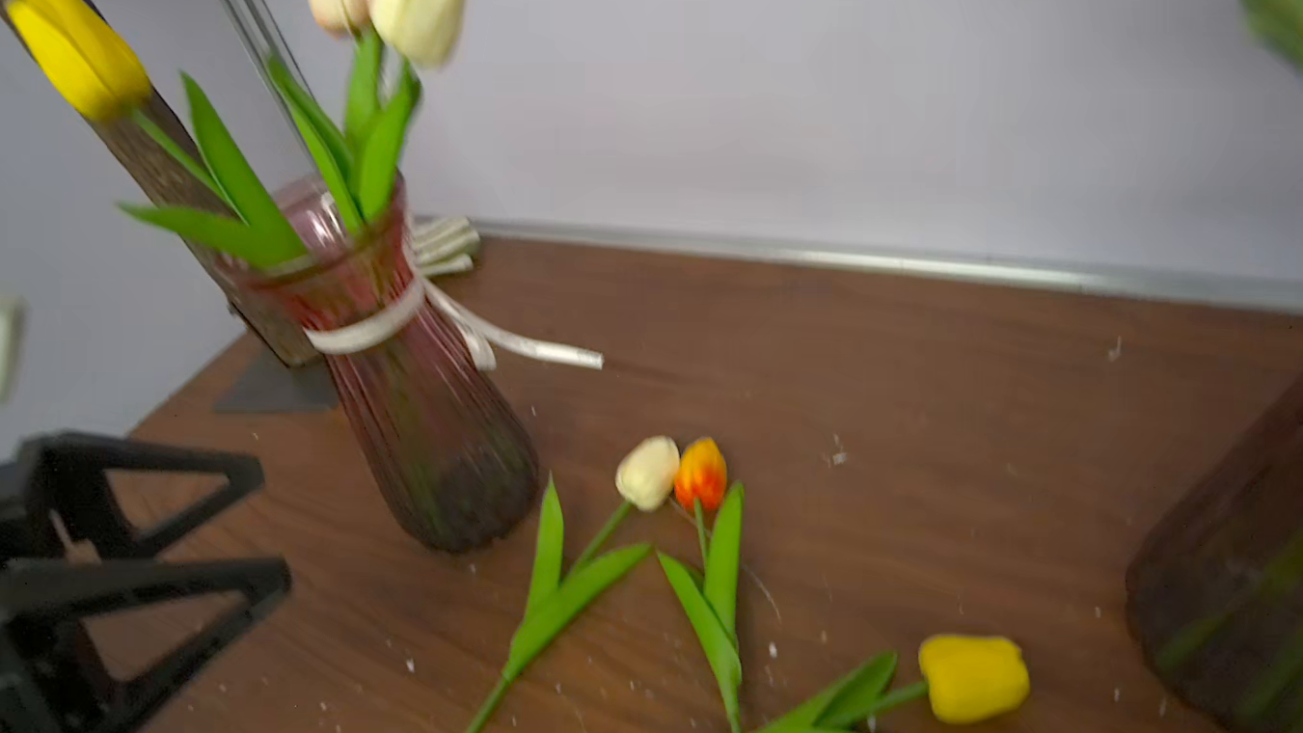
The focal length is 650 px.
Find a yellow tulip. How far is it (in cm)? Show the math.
Position in the image: (94, 69)
Edges: (46, 75), (105, 22)
Size in pixels = sqrt((105 - 46)**2 + (75 - 22)**2) = 79 px
Real size ~ 3.3 cm
Depth = focal length * real size / size in pixels = 650 * 3.3 / 79 = 27.2 cm
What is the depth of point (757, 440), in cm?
45.3
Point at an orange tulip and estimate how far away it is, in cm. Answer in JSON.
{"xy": [704, 467], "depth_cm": 41.2}
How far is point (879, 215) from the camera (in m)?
0.539
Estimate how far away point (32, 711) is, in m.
0.203
